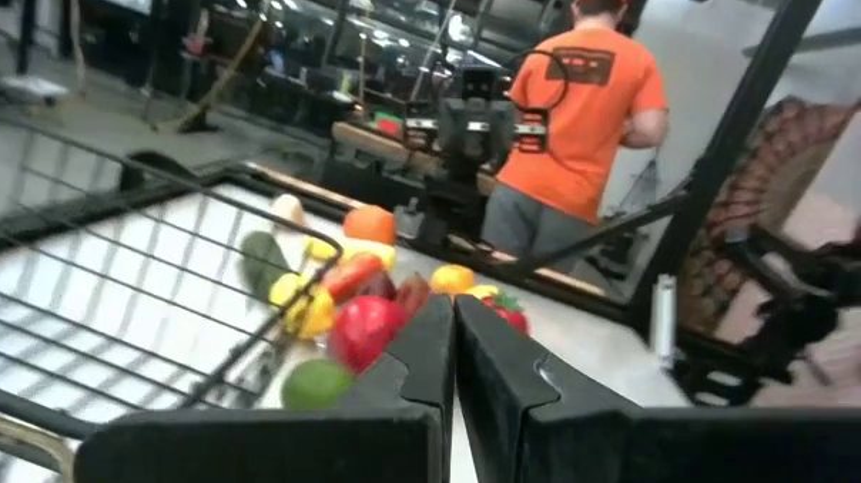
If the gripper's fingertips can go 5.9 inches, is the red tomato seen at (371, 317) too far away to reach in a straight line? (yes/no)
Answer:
yes
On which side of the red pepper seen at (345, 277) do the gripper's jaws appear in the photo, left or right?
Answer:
right
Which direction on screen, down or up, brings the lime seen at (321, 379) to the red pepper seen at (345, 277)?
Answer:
up
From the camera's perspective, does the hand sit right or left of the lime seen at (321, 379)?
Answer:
right
